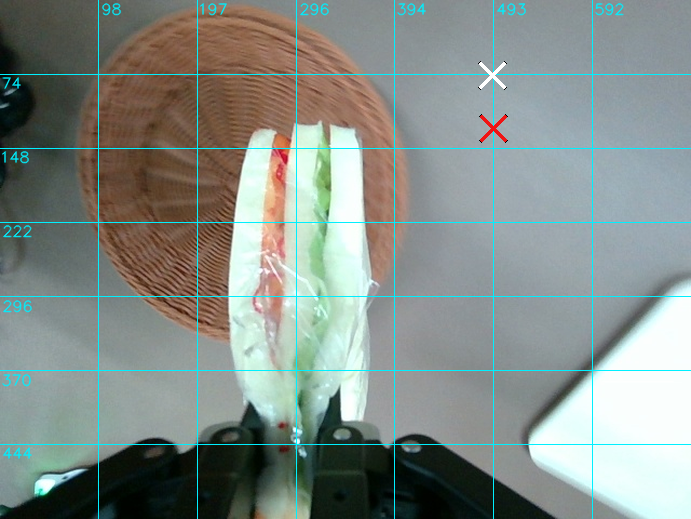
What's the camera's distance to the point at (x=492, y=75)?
The depth is 0.360 m.

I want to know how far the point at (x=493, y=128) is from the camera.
About 0.375 m.

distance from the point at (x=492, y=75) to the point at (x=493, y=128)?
It comes to 0.044 m.

